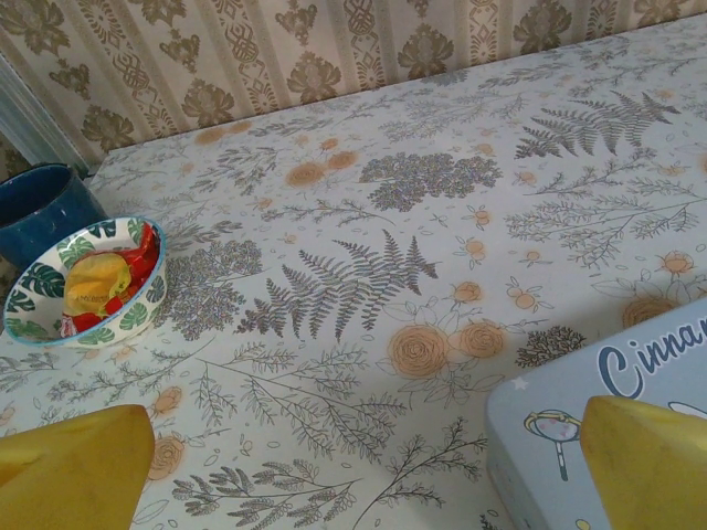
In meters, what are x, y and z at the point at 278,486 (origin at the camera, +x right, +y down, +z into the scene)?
(-0.044, 0.125, 0.242)

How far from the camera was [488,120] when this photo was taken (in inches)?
17.46

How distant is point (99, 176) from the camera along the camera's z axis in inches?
21.09

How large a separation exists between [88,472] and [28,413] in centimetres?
31.4

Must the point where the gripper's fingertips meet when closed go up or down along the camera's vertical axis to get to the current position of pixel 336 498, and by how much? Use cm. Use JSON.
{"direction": "down", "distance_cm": 9.2}

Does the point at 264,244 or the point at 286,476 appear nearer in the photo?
the point at 286,476

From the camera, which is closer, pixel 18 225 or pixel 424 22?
pixel 18 225

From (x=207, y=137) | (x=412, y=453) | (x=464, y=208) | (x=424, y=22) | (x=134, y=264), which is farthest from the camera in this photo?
(x=207, y=137)

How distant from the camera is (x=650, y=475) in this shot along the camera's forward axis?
73 millimetres

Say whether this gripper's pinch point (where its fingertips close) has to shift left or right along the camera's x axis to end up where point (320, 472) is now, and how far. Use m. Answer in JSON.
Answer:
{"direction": "left", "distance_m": 0.022}

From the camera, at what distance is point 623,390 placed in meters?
0.17

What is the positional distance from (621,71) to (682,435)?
50.8 cm

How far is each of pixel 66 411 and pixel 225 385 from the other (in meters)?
0.12

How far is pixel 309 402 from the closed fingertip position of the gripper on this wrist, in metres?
0.19

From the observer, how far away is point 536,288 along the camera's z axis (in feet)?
0.97

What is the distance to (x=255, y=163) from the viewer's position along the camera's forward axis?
0.48 metres

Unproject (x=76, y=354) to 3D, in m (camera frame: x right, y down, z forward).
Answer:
(-0.224, 0.071, 0.340)

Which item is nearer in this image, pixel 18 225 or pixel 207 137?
pixel 18 225

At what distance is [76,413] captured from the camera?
30.2 cm

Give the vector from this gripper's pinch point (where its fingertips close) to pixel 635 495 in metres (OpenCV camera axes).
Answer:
(0.049, 0.007, -0.017)

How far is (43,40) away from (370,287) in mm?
484

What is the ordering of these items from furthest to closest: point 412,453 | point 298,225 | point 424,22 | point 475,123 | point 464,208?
point 424,22, point 475,123, point 298,225, point 464,208, point 412,453

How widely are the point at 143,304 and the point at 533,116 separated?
39.7 centimetres

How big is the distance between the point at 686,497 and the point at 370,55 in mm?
546

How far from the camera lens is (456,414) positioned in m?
0.25

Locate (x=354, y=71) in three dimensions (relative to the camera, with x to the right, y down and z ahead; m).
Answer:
(-0.004, -0.244, 0.537)

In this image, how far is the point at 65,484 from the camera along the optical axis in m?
0.07
